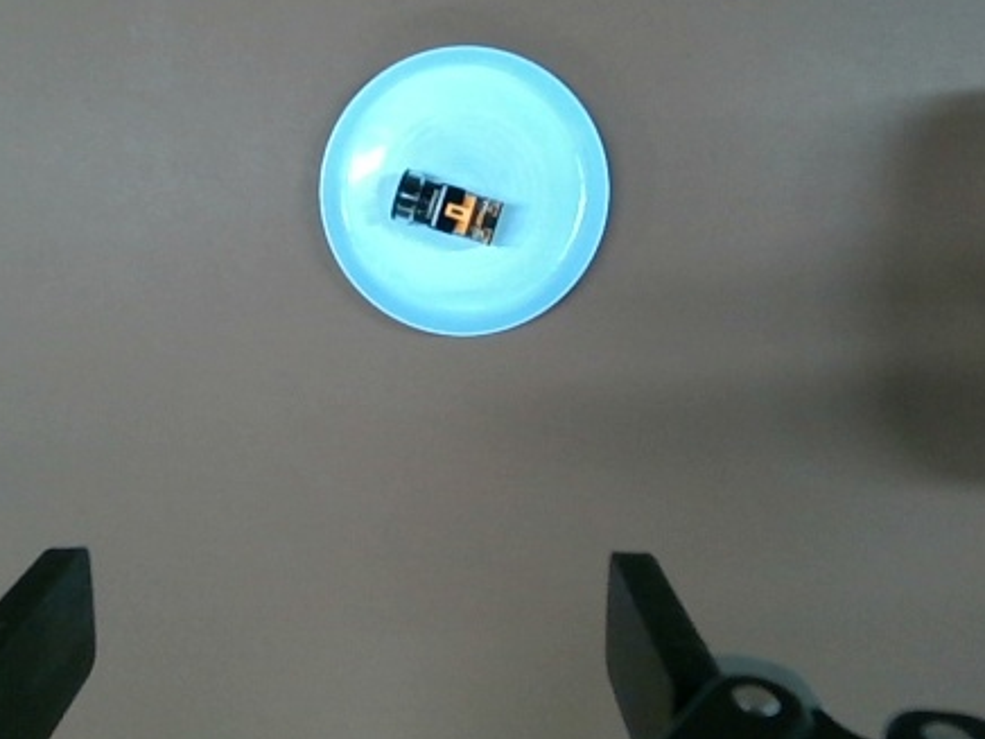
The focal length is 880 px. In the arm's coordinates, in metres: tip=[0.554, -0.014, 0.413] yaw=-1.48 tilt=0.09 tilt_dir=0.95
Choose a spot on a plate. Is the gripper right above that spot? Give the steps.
Plate: pixel (466, 285)
Spot straight below the gripper: (433, 342)
Offset right in the picture ≈ 0.023 m
Offset up in the picture ≈ 0.038 m
Picture right, in the arm's axes = (cos(yaw), sin(yaw)) = (cos(-1.48), sin(-1.48)) = (0.091, -0.996)
Picture up, in the arm's axes = (-sin(yaw), cos(yaw)) = (0.996, 0.091)
Move = offset right · picture right + offset up · picture up = 0.023 · (0.091, -0.996) + 0.038 · (0.996, 0.091) = (0.040, -0.019) m
New position = tip + move = (0.554, -0.014) + (0.040, -0.019) = (0.594, -0.033) m
Length of the move = √(0.040² + (-0.019)²) = 0.044 m
Lined up (within 0.02 m)? 0.044 ≥ 0.02, so no
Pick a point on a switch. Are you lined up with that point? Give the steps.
Switch: pixel (448, 206)
Spot straight below the gripper: (433, 342)
Offset right in the picture ≈ 0.013 m
Offset up in the picture ≈ 0.089 m
Picture right, in the arm's axes = (cos(yaw), sin(yaw)) = (cos(-1.48), sin(-1.48)) = (0.091, -0.996)
Picture up, in the arm's axes = (-sin(yaw), cos(yaw)) = (0.996, 0.091)
Move = offset right · picture right + offset up · picture up = 0.013 · (0.091, -0.996) + 0.089 · (0.996, 0.091) = (0.090, -0.005) m
New position = tip + move = (0.554, -0.014) + (0.090, -0.005) = (0.644, -0.019) m
Length of the move = √(0.090² + (-0.005)²) = 0.090 m
Lined up (within 0.02 m)? 0.090 ≥ 0.02, so no
